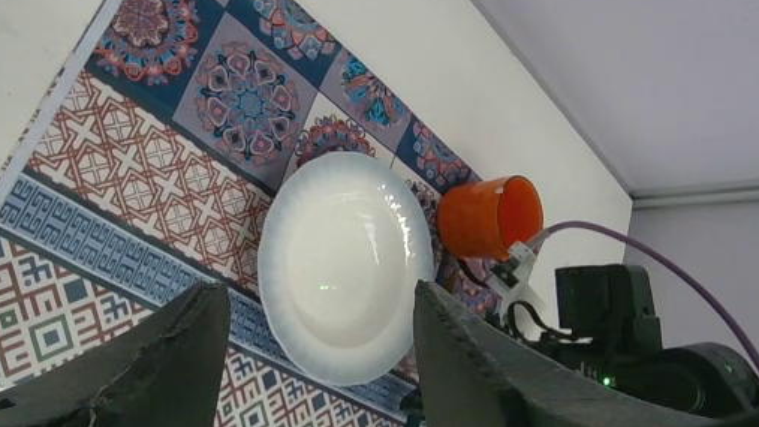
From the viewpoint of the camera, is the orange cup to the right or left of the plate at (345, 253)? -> right
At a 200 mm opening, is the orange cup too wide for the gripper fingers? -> no
